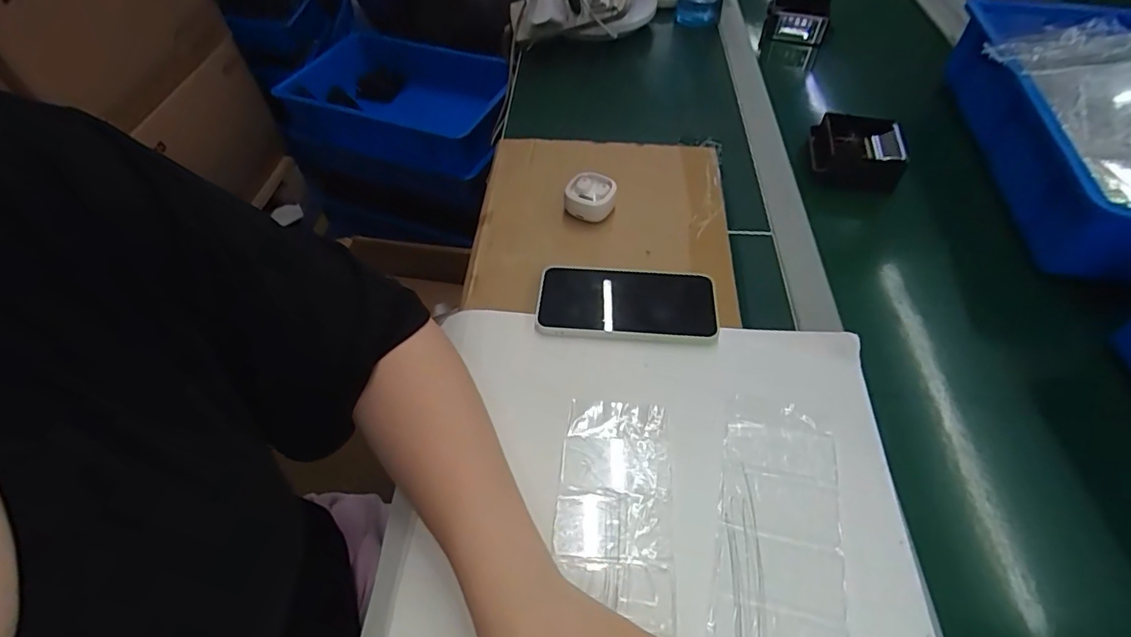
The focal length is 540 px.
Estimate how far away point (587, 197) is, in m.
0.537
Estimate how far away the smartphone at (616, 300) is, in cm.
47.8
